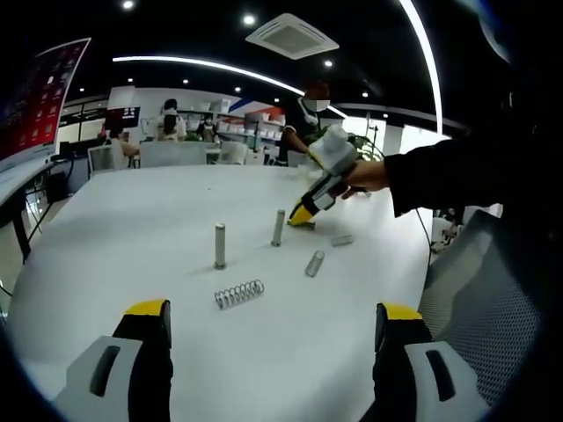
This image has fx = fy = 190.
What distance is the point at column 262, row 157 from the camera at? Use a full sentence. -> The point at column 262, row 157 lies at roughly 352.6 centimetres from the camera.
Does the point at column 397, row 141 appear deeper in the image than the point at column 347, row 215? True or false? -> True
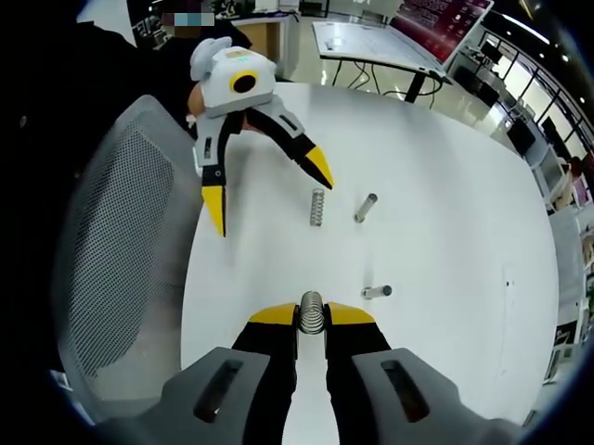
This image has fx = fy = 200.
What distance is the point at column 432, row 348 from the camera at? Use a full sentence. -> The point at column 432, row 348 lies at roughly 19.0 centimetres from the camera.
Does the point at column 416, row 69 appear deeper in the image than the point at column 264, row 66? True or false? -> True
